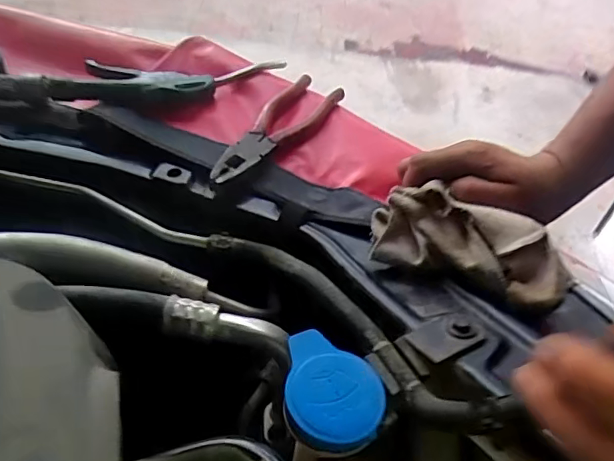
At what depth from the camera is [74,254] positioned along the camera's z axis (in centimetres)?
36.1

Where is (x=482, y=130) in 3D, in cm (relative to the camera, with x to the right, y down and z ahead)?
(78.6, -44.9, 232.7)

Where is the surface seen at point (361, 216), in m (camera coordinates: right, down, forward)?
(0.042, -0.010, 0.395)

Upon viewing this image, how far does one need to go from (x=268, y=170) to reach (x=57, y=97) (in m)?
0.21

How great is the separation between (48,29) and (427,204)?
1.479 feet

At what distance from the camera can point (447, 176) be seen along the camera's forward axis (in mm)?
380

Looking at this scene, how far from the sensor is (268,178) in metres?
0.43

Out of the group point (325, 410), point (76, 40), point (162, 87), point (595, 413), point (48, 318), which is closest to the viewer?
point (595, 413)

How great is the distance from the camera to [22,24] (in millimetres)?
548

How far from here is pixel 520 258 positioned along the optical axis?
32.1 cm

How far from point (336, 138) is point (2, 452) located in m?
0.37

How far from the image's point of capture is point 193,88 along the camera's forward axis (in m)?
0.48

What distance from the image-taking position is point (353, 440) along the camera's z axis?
0.799 feet

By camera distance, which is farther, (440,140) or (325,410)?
(440,140)

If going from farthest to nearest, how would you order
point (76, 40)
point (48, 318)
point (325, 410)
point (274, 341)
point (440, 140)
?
1. point (440, 140)
2. point (76, 40)
3. point (274, 341)
4. point (325, 410)
5. point (48, 318)

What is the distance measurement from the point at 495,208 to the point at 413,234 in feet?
0.19

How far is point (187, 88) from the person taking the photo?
1.575 feet

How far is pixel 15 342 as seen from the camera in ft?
0.69

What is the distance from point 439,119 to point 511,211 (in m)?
2.07

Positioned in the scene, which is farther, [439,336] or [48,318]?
[439,336]

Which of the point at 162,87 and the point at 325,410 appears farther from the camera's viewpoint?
the point at 162,87

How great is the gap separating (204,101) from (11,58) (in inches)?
9.43

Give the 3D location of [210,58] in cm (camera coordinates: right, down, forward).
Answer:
(-10.3, -18.4, 55.4)
